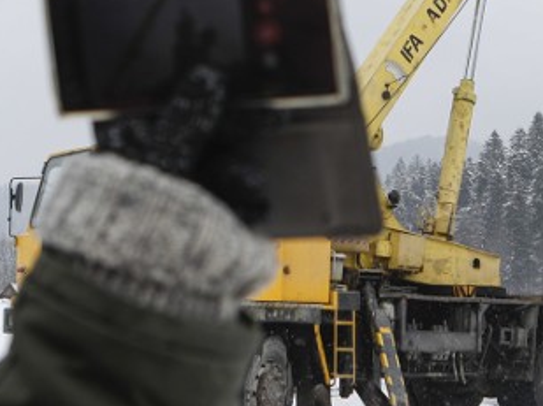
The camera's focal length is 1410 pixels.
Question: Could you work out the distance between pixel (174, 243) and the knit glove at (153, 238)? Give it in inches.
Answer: 0.4 inches.

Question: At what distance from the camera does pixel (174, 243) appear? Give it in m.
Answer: 0.672 meters.

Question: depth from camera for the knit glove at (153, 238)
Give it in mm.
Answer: 674 millimeters.

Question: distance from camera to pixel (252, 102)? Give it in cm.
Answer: 68.5 centimeters.

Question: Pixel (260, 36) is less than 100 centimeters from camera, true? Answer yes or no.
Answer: Yes.

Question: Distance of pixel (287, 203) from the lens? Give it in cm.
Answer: 70.0 centimeters.

